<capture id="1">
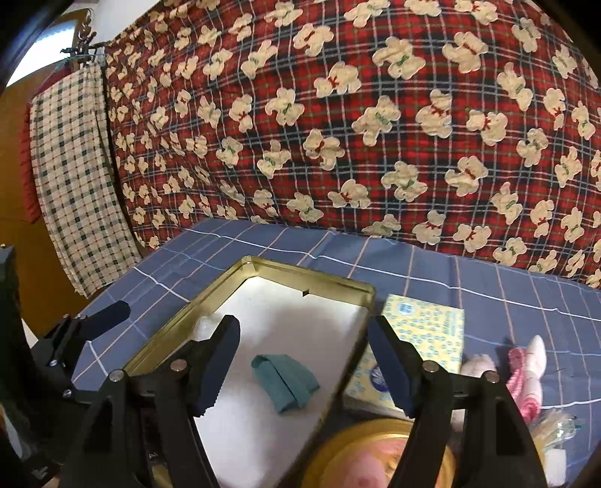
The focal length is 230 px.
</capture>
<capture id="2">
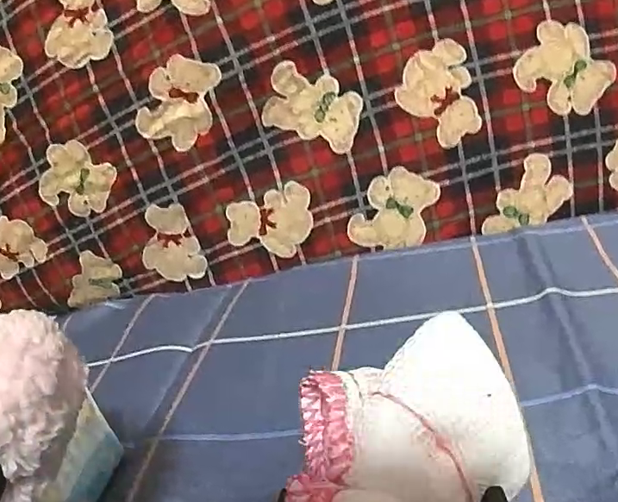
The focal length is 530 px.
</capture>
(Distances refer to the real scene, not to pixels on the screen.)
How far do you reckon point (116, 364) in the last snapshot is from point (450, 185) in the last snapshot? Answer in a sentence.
Point (450, 185) in the last snapshot lies at a distance from point (116, 364) in the last snapshot of about 11.0 in.
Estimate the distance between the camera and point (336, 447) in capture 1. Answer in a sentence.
The camera's distance to point (336, 447) in capture 1 comes out to 4.7 in.
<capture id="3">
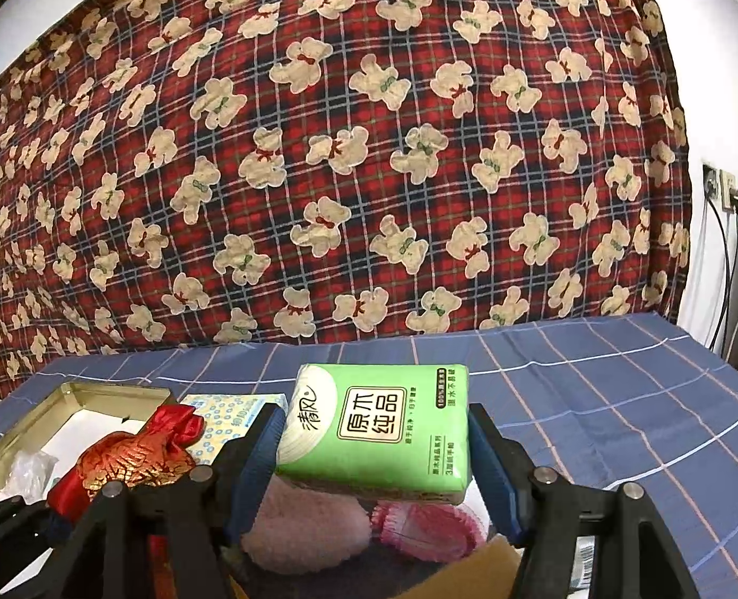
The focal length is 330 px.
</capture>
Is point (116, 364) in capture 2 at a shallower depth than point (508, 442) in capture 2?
No
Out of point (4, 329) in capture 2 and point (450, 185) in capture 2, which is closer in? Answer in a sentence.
Depth-wise, of point (4, 329) in capture 2 and point (450, 185) in capture 2, the nearer is point (4, 329) in capture 2.
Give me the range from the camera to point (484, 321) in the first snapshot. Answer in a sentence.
The estimated depth of point (484, 321) in the first snapshot from the camera is 9.3 in.
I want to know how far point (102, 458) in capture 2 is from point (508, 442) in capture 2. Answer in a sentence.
The 3D distance between point (102, 458) in capture 2 and point (508, 442) in capture 2 comes to 8.2 in.
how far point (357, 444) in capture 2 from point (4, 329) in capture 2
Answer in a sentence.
The real-world distance between point (357, 444) in capture 2 and point (4, 329) in capture 2 is approximately 4.0 in.
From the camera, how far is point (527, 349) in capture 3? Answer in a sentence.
The camera is separated from point (527, 349) in capture 3 by 14.2 in.
